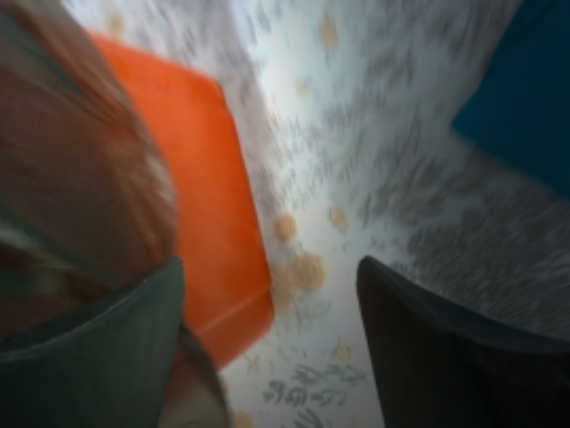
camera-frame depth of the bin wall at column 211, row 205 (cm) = 26.7
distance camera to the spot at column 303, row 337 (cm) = 31.2
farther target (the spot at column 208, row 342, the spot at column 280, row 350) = spot at column 280, row 350
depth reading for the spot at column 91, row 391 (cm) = 7.3
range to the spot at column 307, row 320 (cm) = 30.8
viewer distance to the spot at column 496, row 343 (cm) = 6.7
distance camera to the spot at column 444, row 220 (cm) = 25.0
